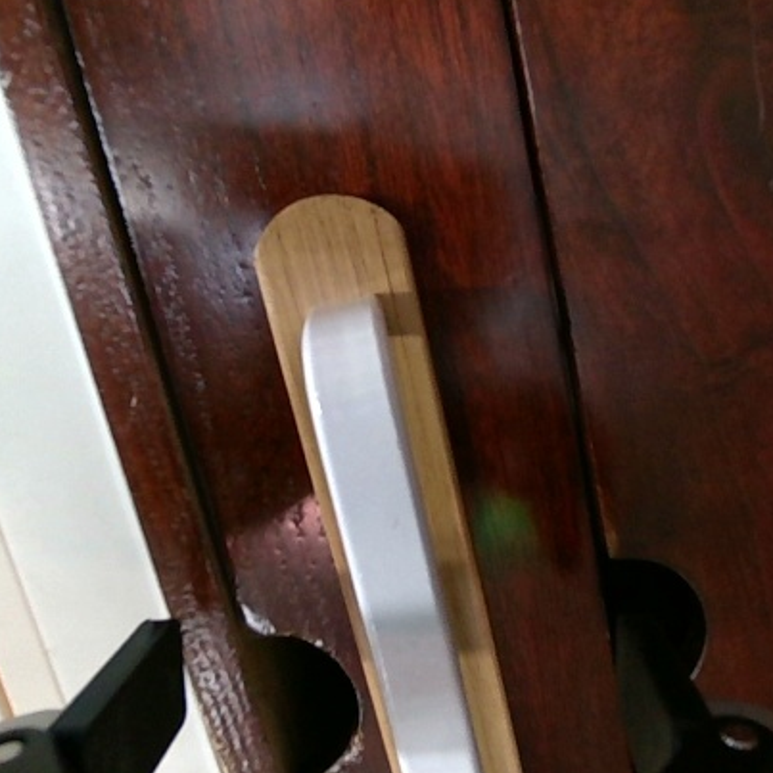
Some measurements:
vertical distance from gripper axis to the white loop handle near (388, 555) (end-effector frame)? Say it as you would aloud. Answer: Two centimetres up
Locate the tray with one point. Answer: Not in this picture
